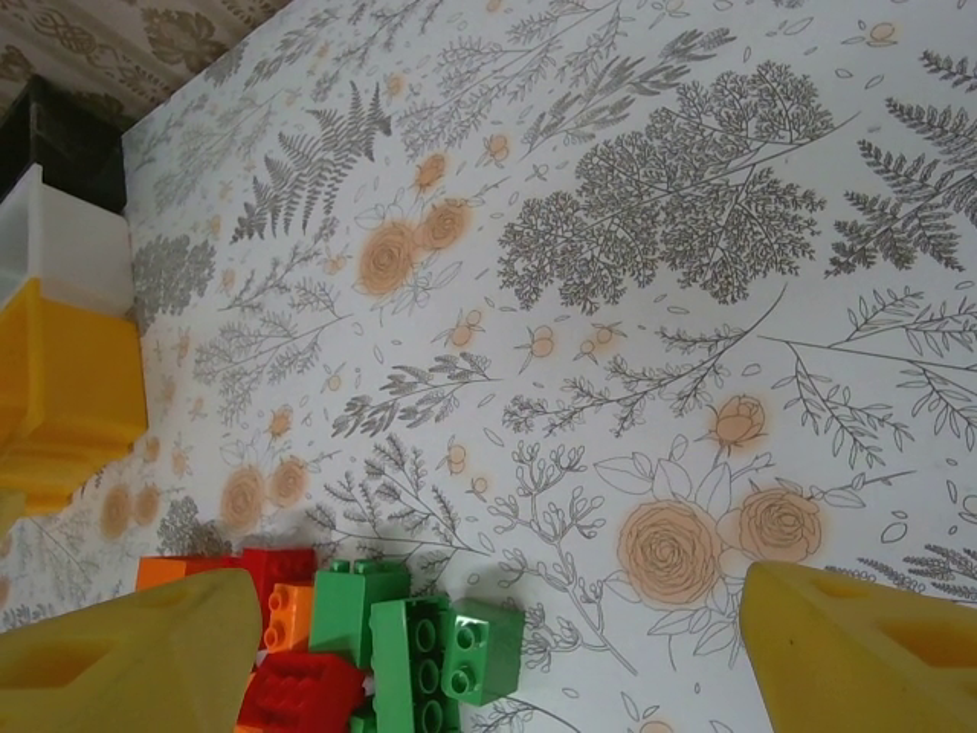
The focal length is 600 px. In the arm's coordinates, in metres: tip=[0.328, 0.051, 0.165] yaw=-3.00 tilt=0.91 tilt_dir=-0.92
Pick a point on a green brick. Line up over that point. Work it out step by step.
Green brick: pixel (347, 591)
Spot straight below the gripper: (721, 574)
Gap right in the image: about -0.154 m
Gap up in the image: about -0.004 m
Image right, in the arm's axes = (cos(yaw), sin(yaw)) = (cos(-3.00), sin(-3.00)) = (-0.990, -0.141)
Image up, in the arm's axes = (-sin(yaw), cos(yaw)) = (0.141, -0.990)
Move = gap right * image right + gap up * image up = -0.154 * (-0.990, -0.141) + (-0.004) * (0.141, -0.990) = (0.152, 0.026) m
Goal = tip + move = (0.328, 0.051) + (0.152, 0.026) = (0.480, 0.077) m
Length of the move = sqrt(0.152^2 + 0.026^2) = 0.154 m
Already lined up (within 0.02 m)? 0.154 >= 0.02, so no
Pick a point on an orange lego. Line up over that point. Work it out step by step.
Orange lego: pixel (290, 603)
Spot straight below the gripper: (721, 574)
Gap right in the image: about -0.193 m
Gap up in the image: about -0.011 m
Image right, in the arm's axes = (cos(yaw), sin(yaw)) = (cos(-3.00), sin(-3.00)) = (-0.990, -0.141)
Image up, in the arm's axes = (-sin(yaw), cos(yaw)) = (0.141, -0.990)
Move = gap right * image right + gap up * image up = -0.193 * (-0.990, -0.141) + (-0.011) * (0.141, -0.990) = (0.190, 0.038) m
Goal = tip + move = (0.328, 0.051) + (0.190, 0.038) = (0.518, 0.089) m
Length of the move = sqrt(0.190^2 + 0.038^2) = 0.194 m
Already lined up (within 0.02 m)? 0.194 >= 0.02, so no
